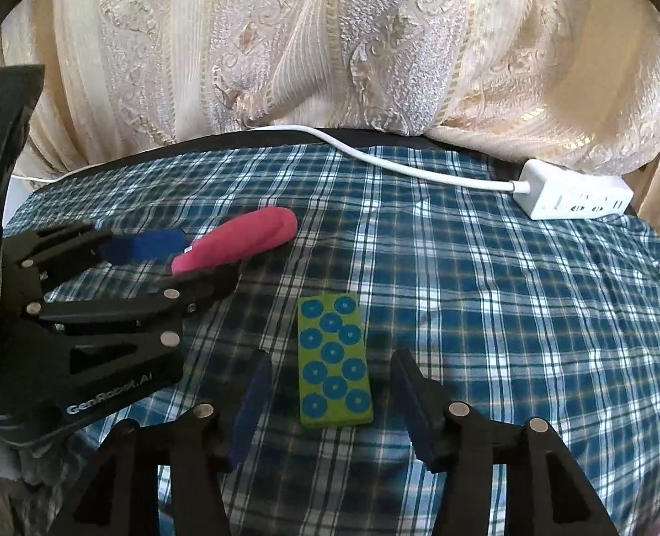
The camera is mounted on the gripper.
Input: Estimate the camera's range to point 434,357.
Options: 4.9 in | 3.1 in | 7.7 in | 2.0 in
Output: 4.9 in
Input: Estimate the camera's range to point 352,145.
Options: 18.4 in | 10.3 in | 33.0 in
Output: 10.3 in
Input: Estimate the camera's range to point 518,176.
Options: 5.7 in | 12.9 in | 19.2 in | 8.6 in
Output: 8.6 in
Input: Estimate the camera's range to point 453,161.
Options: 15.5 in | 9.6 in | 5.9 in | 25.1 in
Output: 9.6 in
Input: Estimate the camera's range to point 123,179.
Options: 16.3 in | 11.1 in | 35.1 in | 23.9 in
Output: 11.1 in
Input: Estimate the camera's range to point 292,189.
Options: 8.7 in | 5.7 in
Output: 8.7 in
